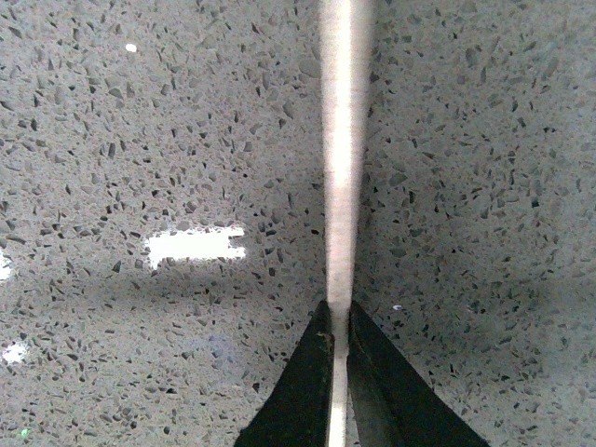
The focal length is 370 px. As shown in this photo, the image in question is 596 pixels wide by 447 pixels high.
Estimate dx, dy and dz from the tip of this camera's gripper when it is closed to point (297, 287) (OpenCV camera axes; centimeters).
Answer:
(-0.8, -0.6, 0.1)

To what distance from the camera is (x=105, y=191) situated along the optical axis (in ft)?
0.31

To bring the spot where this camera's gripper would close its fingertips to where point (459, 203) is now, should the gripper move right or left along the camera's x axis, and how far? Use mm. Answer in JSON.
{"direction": "right", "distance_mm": 33}

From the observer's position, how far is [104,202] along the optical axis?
0.10 metres

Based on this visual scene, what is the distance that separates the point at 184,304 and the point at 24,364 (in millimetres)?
54

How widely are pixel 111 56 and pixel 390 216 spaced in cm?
7.8

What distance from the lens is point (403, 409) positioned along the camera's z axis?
64mm

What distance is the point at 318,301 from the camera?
0.10 m

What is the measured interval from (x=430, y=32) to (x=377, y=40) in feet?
0.04

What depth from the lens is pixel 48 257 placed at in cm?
10.1

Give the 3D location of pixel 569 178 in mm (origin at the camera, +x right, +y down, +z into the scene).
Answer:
(68, -13, 92)

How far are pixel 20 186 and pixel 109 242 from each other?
1.03 inches

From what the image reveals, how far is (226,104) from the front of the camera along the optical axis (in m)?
0.09

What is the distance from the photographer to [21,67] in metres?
0.09

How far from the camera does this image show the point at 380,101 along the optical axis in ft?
0.29

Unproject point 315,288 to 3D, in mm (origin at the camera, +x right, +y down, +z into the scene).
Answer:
(5, 16, 101)

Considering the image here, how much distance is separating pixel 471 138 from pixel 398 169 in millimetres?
19

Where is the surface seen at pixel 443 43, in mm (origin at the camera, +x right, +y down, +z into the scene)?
(33, -42, 84)

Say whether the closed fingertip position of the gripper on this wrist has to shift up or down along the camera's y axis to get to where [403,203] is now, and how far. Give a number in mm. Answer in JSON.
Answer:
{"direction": "up", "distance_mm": 29}

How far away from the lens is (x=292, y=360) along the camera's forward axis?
75 mm

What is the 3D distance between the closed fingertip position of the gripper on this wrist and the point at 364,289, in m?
0.01

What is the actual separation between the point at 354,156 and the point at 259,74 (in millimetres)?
30
